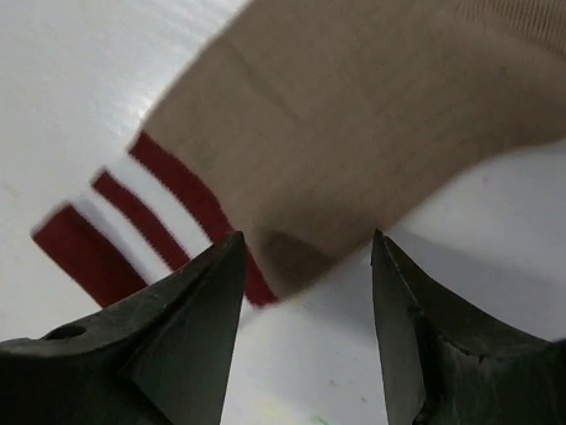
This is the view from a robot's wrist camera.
A bar sliding in from the left side of the image would reach which one last, the sock at (444,30) or the striped cuff?
The sock
If this image had been mistakenly mirrored left-to-right, on which side of the sock at (444,30) would the striped cuff appear, left or right?
Right
